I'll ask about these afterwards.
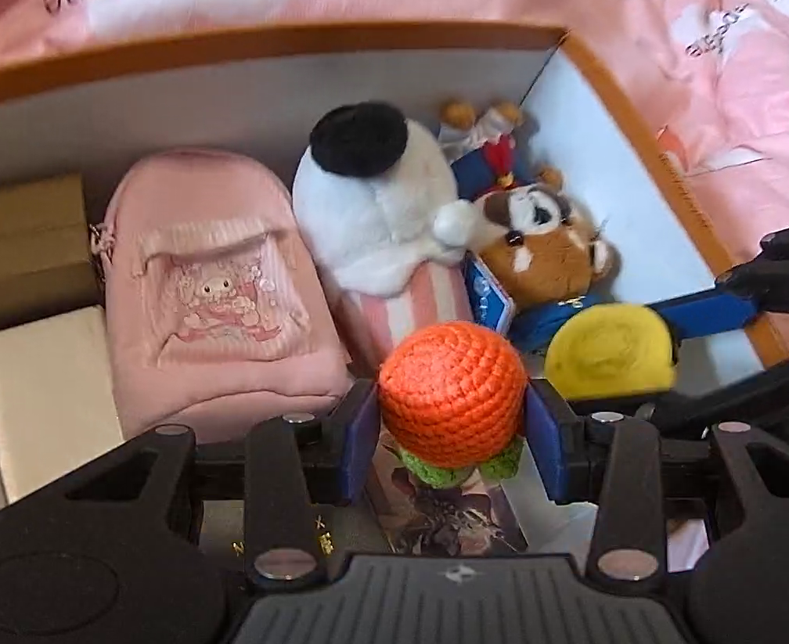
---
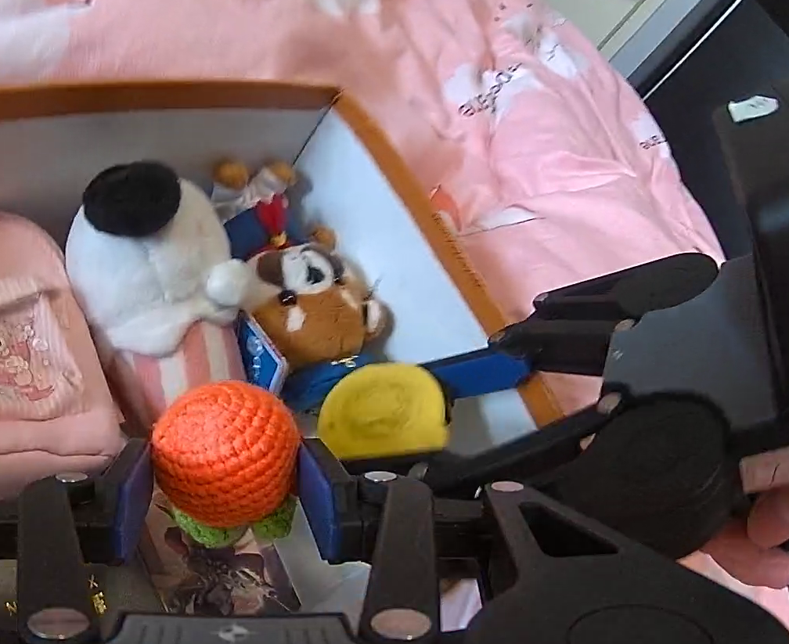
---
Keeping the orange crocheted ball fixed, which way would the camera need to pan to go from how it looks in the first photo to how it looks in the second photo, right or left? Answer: Right
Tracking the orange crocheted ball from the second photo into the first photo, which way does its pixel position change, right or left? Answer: Right
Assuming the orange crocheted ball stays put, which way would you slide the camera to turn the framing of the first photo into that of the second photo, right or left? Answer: Right
